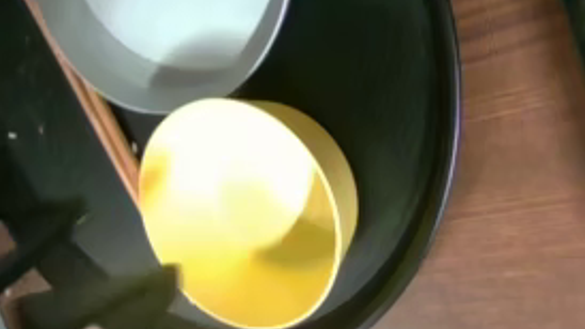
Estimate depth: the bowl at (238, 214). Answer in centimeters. 39.9
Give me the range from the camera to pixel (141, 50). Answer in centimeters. 40.3
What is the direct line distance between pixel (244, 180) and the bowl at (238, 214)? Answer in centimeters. 2.2
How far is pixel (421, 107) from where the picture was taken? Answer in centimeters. 33.0
